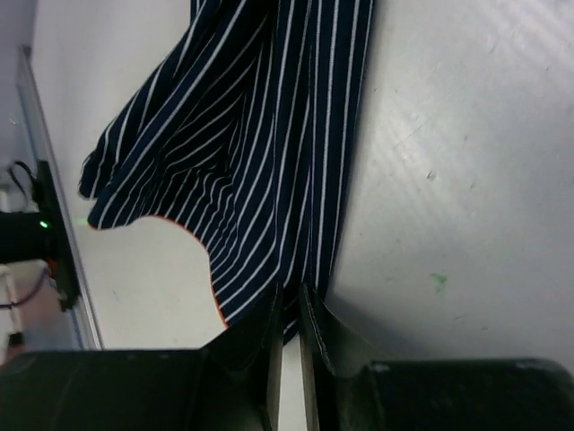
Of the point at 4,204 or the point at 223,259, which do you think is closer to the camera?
the point at 223,259

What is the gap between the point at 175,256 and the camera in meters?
0.24

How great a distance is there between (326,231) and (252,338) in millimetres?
57

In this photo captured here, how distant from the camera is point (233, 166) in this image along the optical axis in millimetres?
172

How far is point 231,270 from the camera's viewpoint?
17.7 centimetres

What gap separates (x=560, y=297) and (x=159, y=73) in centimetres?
16.9

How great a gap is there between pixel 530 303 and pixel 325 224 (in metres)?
0.07

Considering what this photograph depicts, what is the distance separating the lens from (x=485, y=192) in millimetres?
100

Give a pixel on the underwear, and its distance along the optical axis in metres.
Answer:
[269,135], 0.151 metres

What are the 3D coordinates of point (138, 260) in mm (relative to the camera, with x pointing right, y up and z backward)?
(-127, -32, -287)

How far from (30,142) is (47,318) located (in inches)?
11.17

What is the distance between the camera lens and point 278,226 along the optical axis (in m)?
0.15

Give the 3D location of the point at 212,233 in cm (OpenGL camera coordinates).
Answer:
(-4.4, -0.6, -18.7)

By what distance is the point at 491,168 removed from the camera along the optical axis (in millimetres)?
98

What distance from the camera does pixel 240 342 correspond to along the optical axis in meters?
0.09

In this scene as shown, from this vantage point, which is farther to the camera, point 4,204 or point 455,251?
point 4,204

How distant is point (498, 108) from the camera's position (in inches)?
3.76
